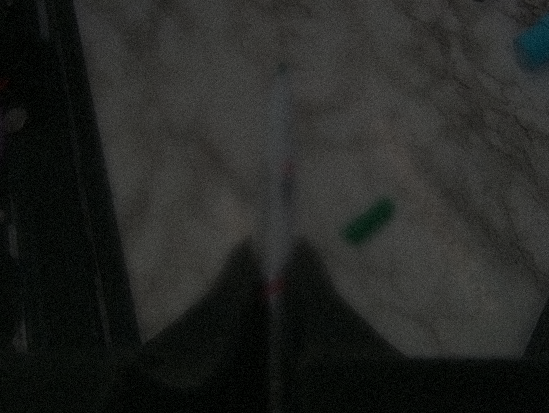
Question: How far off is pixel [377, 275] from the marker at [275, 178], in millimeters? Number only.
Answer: 240

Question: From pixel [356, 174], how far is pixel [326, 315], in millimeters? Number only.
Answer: 317

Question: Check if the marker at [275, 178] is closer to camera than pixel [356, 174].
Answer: Yes.

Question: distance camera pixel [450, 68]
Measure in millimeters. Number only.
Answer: 408

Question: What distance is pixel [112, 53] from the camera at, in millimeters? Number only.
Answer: 546

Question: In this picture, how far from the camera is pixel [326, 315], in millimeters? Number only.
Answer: 93

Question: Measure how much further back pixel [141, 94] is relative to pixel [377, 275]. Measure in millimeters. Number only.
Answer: 141

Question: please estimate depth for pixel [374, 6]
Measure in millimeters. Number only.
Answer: 455

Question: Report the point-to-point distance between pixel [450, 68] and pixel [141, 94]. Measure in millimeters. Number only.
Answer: 280

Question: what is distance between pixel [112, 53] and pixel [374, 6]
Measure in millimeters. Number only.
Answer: 265

